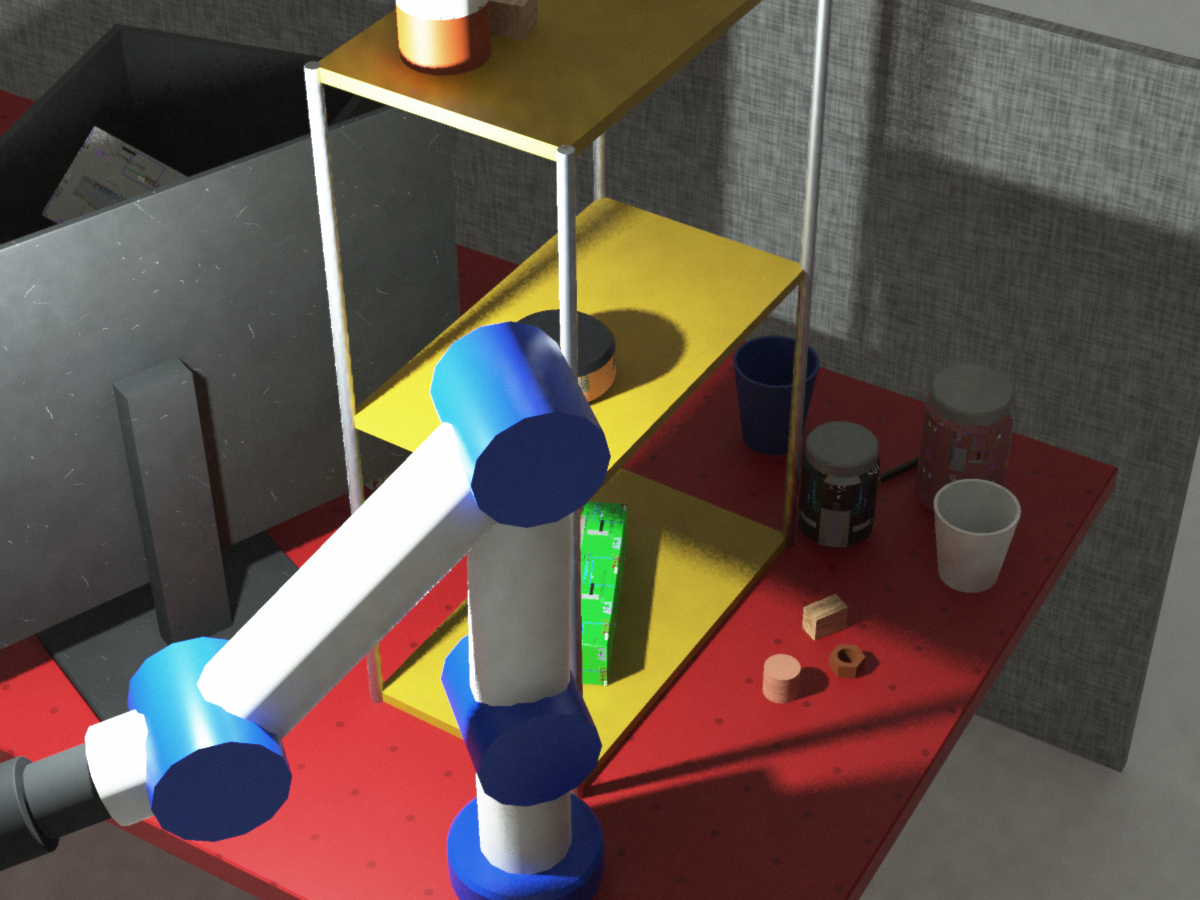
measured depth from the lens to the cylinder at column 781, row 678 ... 6 ft
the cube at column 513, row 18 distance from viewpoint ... 5 ft
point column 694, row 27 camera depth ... 5 ft
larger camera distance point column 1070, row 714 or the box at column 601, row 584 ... point column 1070, row 714
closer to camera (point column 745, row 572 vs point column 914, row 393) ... point column 745, row 572
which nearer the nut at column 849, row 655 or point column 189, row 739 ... point column 189, row 739
